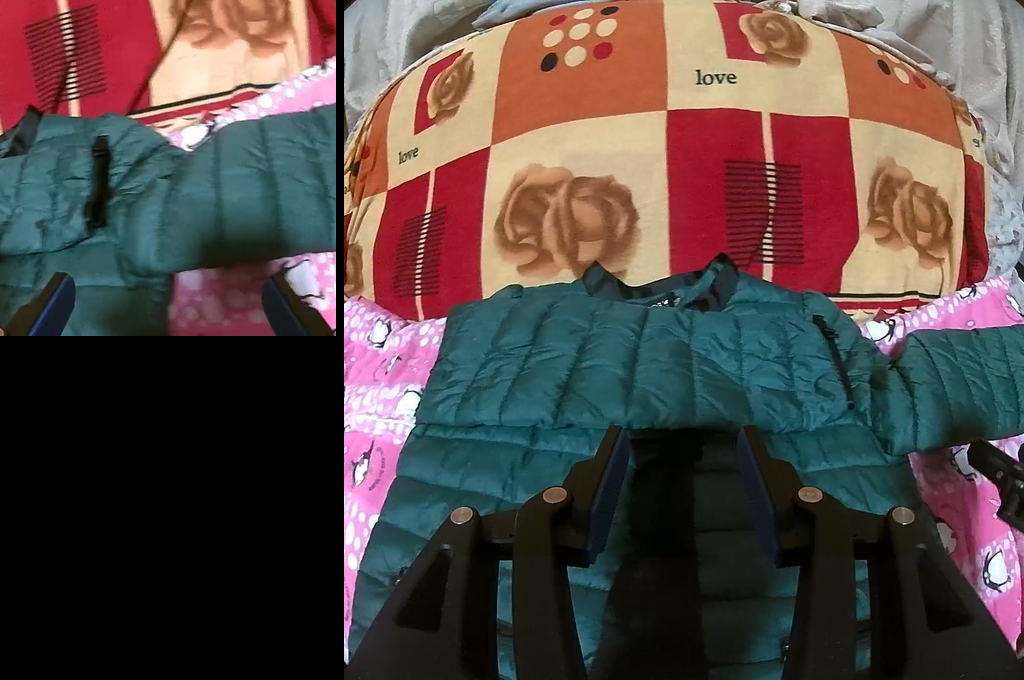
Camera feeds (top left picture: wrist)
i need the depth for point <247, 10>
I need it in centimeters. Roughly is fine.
36 centimetres

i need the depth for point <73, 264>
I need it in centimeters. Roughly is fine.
22 centimetres

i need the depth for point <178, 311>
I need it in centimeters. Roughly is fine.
20 centimetres

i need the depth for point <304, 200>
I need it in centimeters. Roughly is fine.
20 centimetres

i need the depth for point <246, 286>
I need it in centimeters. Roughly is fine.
22 centimetres

